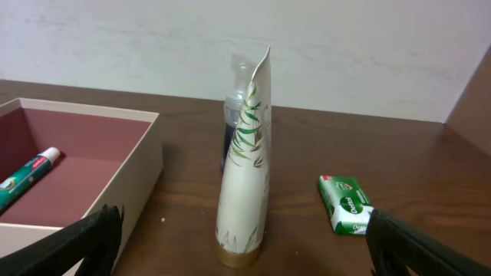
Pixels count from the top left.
The distance from the fingertips to the toothpaste tube located at x=23, y=179 is 33.7 cm.
Only counting the approach direction, the bottle located at x=234, y=103 is forward of the fingertip plane by 23.8 cm.
Aligning the TCP with the bottle located at x=234, y=103 requires a shift to the left.
